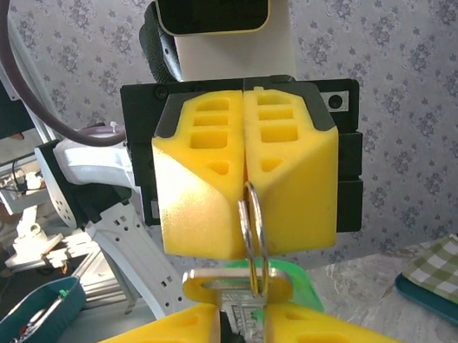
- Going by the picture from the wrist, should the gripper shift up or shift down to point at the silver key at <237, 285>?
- Looks like up.
